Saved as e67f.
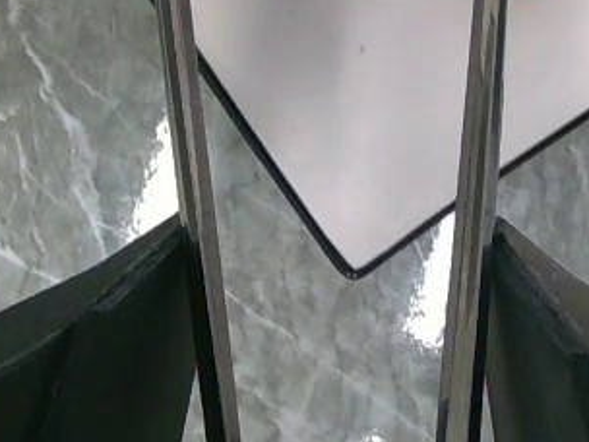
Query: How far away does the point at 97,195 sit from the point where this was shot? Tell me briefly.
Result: 25.7 cm from the camera.
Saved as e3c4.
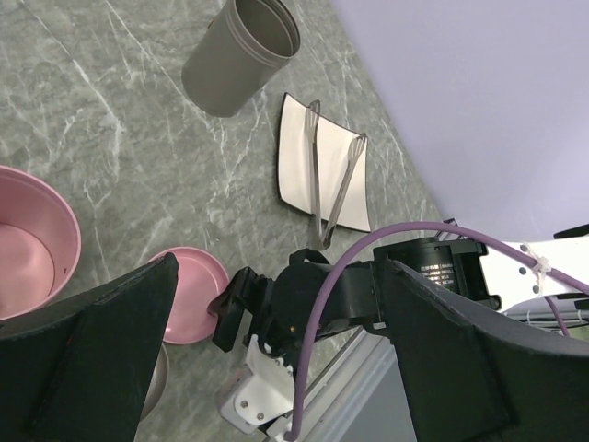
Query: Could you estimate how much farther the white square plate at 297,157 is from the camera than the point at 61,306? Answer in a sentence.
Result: The white square plate at 297,157 sits 53.3 cm further back.
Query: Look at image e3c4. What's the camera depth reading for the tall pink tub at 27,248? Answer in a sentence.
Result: The camera is 36.1 cm from the tall pink tub at 27,248.
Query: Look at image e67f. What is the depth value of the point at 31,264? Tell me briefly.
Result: 26.3 cm.
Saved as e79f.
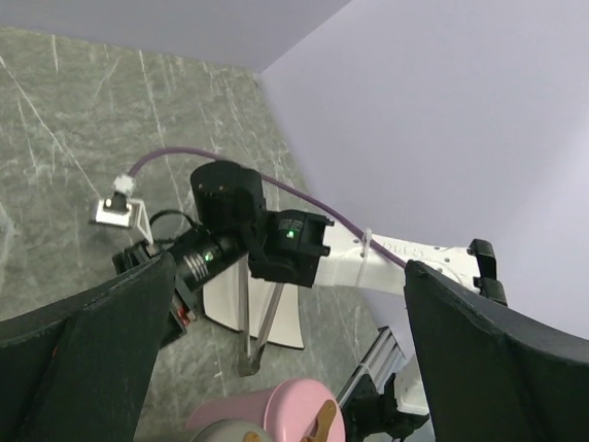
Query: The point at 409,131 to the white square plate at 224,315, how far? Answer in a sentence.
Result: I get 56.5 cm.
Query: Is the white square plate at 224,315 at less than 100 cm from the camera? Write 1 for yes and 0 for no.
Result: 1
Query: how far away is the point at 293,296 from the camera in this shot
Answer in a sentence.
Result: The camera is 72.3 cm from the point at 293,296.
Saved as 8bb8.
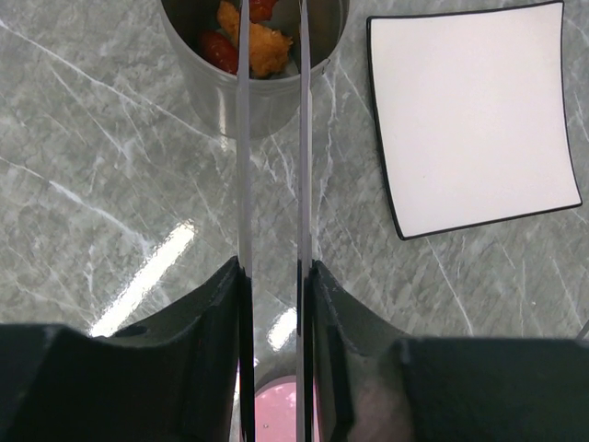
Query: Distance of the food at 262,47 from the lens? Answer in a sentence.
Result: Its depth is about 30.0 cm.
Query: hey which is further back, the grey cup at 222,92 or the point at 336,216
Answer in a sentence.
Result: The farther one is the point at 336,216.
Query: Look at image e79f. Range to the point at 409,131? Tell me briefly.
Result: Roughly 87.1 cm.
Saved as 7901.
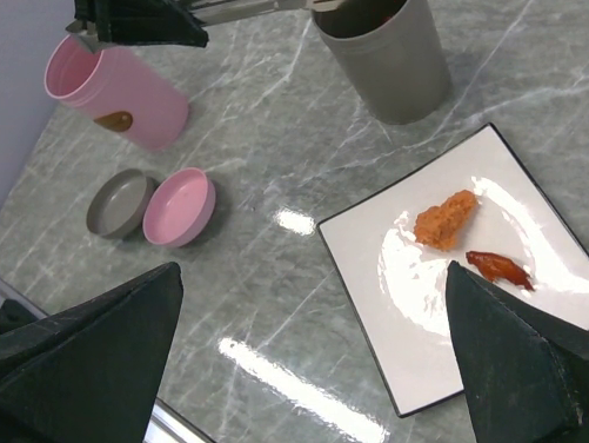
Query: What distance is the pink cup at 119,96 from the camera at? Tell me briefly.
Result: Estimated at 60.4 cm.
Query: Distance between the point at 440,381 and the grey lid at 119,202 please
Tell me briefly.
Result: Just about 51.5 cm.
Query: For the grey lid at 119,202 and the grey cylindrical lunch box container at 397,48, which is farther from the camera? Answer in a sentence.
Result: The grey lid, it's more distant.
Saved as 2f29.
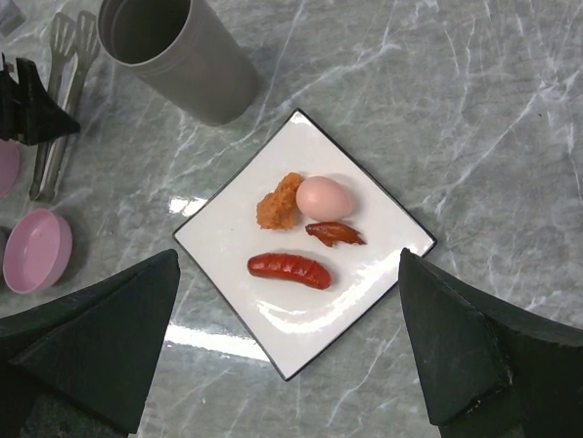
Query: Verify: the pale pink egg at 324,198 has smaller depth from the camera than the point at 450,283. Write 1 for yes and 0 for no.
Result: 0
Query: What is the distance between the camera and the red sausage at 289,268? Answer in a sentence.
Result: Its depth is about 40.9 cm.
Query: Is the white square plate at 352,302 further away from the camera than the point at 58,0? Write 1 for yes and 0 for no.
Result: 0
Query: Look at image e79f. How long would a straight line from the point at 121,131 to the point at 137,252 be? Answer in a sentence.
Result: They're about 27.6 cm apart.
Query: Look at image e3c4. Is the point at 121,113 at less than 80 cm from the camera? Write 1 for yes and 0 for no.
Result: 1
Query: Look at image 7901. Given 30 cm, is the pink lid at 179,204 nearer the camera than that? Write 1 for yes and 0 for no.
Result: 0
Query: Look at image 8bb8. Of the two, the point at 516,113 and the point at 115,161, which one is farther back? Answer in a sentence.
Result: The point at 516,113, it's more distant.
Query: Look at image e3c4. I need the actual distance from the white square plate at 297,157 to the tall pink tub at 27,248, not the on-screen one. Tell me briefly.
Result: 40.7 cm
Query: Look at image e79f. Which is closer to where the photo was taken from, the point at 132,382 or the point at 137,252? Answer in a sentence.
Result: It's the point at 132,382.
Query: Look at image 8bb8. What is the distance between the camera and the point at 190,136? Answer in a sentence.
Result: That's 33.3 cm.
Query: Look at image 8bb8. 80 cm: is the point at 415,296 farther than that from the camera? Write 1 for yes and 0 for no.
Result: 0
